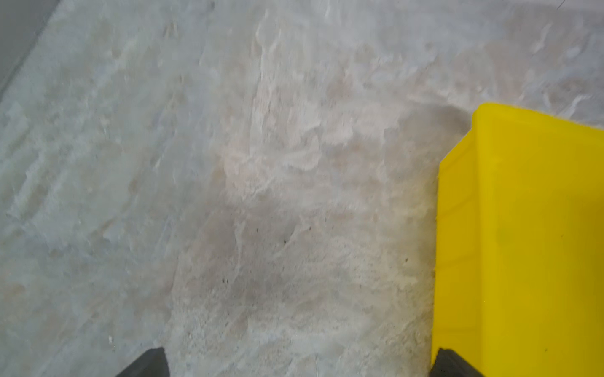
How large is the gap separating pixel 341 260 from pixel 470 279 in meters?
0.10

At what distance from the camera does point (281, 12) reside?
0.36 m

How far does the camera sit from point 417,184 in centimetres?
27.8

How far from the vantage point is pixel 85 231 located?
0.769 ft

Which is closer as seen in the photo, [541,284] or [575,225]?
[541,284]

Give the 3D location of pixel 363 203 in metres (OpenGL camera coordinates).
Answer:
(0.058, -0.014, -0.265)

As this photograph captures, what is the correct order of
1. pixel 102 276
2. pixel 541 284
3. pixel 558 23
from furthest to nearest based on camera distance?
pixel 558 23
pixel 541 284
pixel 102 276

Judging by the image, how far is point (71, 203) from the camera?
0.796 feet

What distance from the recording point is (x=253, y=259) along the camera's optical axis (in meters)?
0.24

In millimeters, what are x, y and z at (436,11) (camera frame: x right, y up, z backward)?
(184, 227, -391)

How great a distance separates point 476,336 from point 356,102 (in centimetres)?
22.8

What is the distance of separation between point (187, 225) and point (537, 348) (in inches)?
11.93

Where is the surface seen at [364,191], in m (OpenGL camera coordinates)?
(0.059, -0.003, -0.271)

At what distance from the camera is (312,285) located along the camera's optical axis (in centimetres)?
23.3

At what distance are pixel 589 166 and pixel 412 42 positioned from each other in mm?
223

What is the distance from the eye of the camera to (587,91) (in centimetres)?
35.3

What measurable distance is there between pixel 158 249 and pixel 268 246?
0.296 ft

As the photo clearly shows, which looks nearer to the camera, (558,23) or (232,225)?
(232,225)

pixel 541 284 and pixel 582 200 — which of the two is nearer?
pixel 541 284

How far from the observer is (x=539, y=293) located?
0.792ft

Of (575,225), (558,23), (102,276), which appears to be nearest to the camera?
(102,276)

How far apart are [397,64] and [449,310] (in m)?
0.26

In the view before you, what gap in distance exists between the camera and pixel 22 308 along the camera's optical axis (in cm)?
20.9
